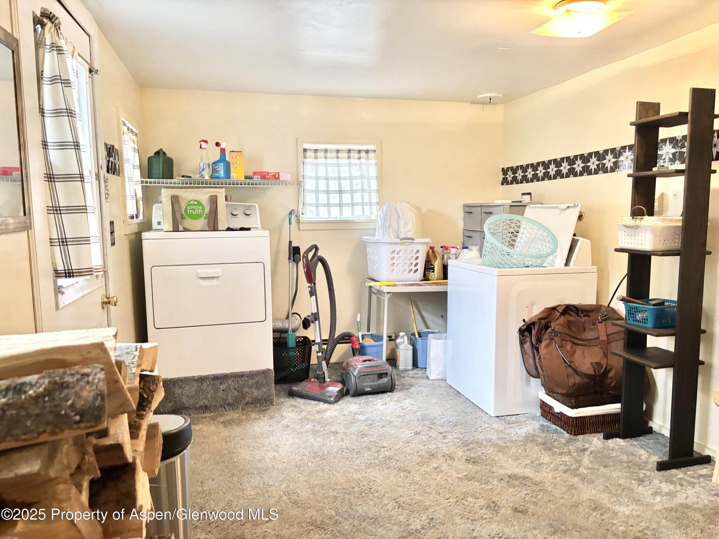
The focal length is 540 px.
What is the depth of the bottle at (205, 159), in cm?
393.9
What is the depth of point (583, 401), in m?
3.104
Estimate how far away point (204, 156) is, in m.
3.905
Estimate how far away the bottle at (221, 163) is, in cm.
395.6
